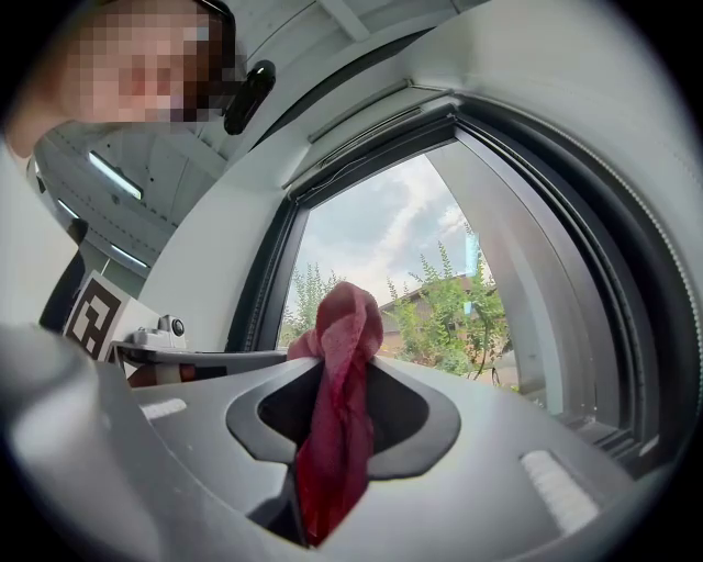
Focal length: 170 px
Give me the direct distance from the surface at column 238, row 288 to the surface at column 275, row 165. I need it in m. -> 0.592 m.
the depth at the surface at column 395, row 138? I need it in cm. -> 42.3 cm.
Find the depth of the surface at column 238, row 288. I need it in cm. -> 42.3 cm.
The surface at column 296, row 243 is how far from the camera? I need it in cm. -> 59.9 cm.
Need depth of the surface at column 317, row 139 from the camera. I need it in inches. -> 36.0 in.
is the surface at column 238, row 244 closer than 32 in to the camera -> Yes.
